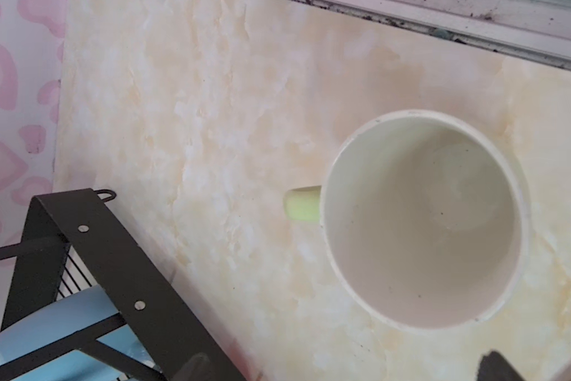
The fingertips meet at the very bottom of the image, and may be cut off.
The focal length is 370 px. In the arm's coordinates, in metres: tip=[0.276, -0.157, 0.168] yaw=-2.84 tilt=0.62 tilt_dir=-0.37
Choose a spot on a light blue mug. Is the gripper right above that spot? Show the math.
Light blue mug: at (75, 378)
Where the gripper would land: (466, 228)
Error right in the picture ~ -0.270 m
Error up in the picture ~ -0.124 m
Picture right, in the arm's axes = (cos(yaw), sin(yaw)) = (cos(-2.84), sin(-2.84)) = (-0.955, -0.297)
Picture up, in the arm's axes = (-sin(yaw), cos(yaw)) = (0.297, -0.955)
Move = error right * picture right + error up * picture up = -0.270 * (-0.955, -0.297) + (-0.124) * (0.297, -0.955) = (0.221, 0.199) m
Target = tip + move = (0.276, -0.157) + (0.221, 0.199) = (0.497, 0.042) m
Length of the move = sqrt(0.221**2 + 0.199**2) = 0.297 m
Lined up (within 0.02 m)? 0.297 >= 0.02, so no
